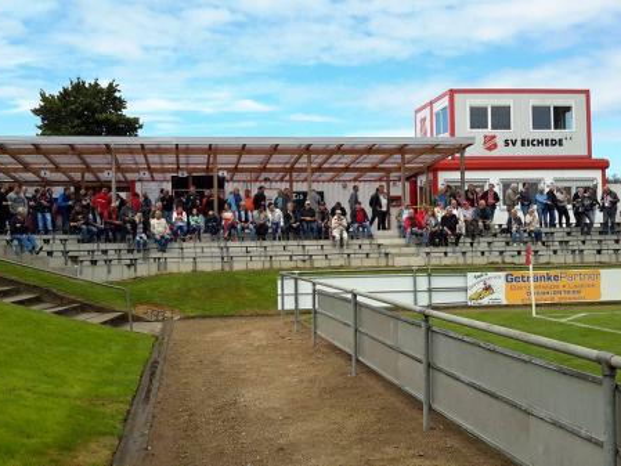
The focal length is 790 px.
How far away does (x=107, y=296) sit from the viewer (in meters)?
22.1

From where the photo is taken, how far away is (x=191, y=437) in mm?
8260

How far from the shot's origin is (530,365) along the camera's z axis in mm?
5777

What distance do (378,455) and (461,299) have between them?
15602 mm

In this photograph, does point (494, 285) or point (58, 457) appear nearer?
point (58, 457)

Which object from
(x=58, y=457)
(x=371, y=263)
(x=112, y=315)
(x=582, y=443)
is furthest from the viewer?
(x=371, y=263)

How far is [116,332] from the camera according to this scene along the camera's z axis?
15.8 meters

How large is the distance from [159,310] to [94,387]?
11557 millimetres

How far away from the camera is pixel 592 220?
106ft

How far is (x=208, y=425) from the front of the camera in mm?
8792

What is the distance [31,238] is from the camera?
81.6ft

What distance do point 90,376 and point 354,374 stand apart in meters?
3.70

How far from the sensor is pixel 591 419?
4.89 metres

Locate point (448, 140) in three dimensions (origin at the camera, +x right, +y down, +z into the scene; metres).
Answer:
(5.56, -3.72, 31.76)

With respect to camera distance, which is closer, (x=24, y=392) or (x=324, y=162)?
(x=24, y=392)

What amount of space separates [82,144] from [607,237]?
2053 centimetres

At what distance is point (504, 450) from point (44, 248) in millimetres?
22177

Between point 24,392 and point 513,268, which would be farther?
point 513,268

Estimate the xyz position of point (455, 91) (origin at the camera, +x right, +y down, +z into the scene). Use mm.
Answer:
(7461, -7248, 40596)

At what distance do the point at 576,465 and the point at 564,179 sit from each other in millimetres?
36298

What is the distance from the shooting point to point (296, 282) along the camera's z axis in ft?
51.7

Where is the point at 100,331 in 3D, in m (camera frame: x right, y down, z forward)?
(-4.12, 1.93, 15.46)

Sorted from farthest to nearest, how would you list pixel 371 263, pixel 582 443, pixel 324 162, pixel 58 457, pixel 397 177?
pixel 397 177 → pixel 324 162 → pixel 371 263 → pixel 58 457 → pixel 582 443
